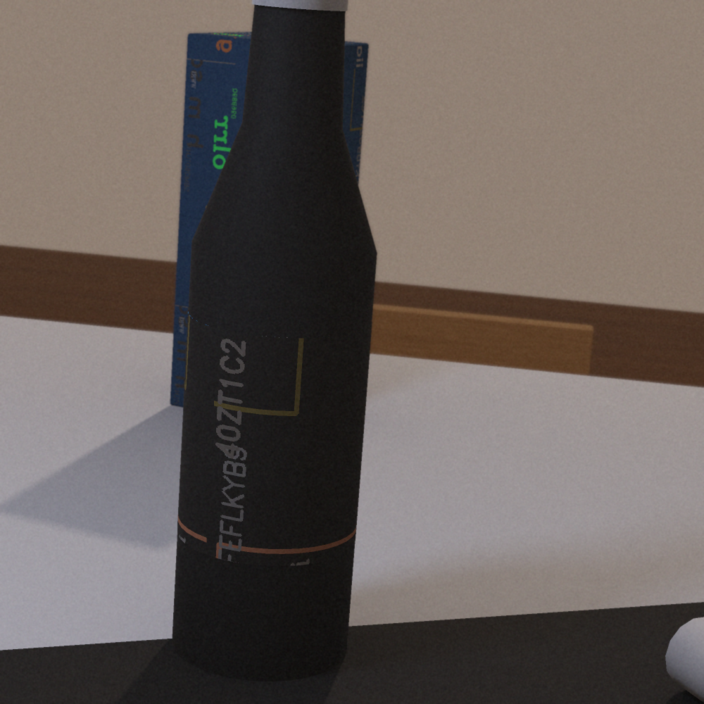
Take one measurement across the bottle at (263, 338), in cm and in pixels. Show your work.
Real size ~ 5.9 cm
Edge pixels: (186, 334), (369, 344)
Size in the image = sqrt((369 - 186)**2 + (344 - 334)**2) = 183 px
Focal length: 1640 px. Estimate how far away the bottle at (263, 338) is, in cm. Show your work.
Depth = focal length * real size / size in the image = 1640 * 5.9 / 183 = 52.9 cm
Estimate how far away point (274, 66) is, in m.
0.501
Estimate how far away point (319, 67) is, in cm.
50.2
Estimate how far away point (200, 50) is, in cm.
80.6
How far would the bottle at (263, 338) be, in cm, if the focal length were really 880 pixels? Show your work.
Depth = focal length * real size / size in the image = 880 * 5.9 / 183 = 28.4 cm
